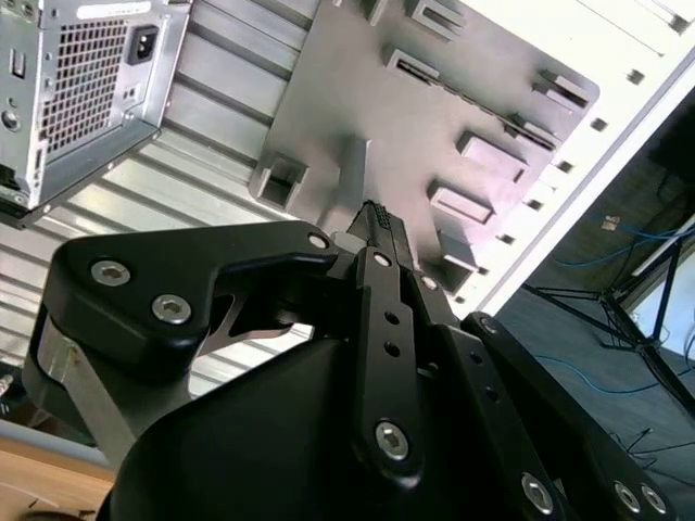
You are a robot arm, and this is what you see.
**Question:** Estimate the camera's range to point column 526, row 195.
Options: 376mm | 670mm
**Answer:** 376mm

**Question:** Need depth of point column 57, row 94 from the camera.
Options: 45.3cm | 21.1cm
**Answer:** 21.1cm

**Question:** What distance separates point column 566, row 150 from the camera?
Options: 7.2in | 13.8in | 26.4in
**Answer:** 13.8in

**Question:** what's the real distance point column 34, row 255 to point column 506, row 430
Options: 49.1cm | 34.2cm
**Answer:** 49.1cm

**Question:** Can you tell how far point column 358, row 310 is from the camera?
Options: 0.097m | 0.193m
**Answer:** 0.097m

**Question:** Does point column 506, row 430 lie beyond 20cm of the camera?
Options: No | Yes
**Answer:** No

